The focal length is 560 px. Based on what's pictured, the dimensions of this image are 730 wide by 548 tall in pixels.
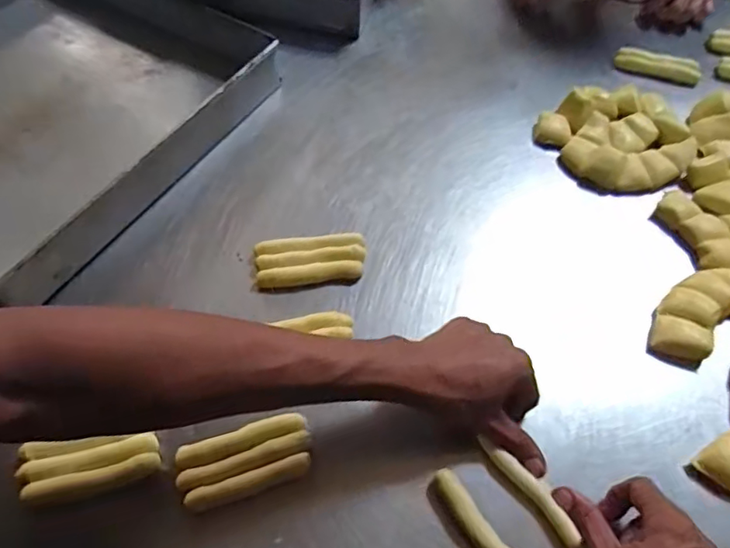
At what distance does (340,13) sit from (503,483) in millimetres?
619

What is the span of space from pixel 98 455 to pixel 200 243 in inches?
8.74

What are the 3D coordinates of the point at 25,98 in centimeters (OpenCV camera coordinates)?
(-42.5, -22.0, 70.3)

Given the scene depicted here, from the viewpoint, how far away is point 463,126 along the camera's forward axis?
68.5 centimetres

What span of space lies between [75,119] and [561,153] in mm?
579

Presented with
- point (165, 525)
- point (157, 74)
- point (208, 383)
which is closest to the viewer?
point (208, 383)

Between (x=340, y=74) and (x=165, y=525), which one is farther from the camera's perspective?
(x=340, y=74)

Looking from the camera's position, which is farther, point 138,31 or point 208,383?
point 138,31

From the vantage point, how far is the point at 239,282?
544mm

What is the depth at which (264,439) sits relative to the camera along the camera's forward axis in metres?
0.445

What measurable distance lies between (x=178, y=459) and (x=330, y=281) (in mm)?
207

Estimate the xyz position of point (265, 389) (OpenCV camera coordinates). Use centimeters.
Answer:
(-6.4, 7.4, 36.2)

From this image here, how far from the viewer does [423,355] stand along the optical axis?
0.418 metres

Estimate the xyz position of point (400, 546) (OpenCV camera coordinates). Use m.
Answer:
(0.026, 0.201, 0.416)

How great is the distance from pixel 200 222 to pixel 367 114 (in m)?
0.245

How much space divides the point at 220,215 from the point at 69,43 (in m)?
0.394

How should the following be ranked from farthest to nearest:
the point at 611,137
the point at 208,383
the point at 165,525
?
the point at 611,137 → the point at 165,525 → the point at 208,383

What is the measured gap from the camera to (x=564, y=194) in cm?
63.0

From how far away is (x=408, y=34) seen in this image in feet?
2.624

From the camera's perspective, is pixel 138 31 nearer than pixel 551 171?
No

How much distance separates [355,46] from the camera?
77.4 centimetres

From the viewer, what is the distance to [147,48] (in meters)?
0.748

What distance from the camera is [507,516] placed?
1.423ft
